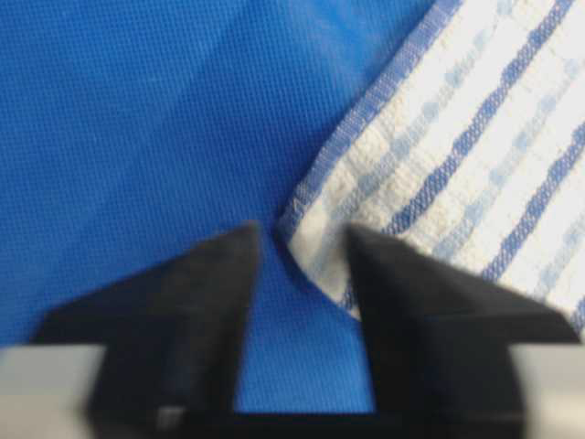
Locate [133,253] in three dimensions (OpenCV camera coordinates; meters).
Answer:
(-0.042, 0.011, 0.167)

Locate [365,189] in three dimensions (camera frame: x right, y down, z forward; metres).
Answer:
(0.024, -0.007, 0.165)

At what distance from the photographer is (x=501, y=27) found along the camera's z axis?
0.168m

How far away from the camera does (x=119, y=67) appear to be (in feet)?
0.545

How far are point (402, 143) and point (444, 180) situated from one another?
0.016 metres

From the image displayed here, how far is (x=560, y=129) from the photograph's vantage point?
0.553 ft

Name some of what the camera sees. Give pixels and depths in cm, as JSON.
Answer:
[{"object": "towel", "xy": [457, 155], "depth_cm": 16.7}]

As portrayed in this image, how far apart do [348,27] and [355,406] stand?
0.111m

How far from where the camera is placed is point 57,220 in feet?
0.544

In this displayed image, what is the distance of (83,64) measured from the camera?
16.5cm

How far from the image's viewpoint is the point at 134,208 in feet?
0.549

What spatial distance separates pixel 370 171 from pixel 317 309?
0.043m

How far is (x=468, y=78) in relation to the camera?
0.549 ft

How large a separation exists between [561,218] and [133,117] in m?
0.127

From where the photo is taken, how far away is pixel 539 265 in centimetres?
16.8
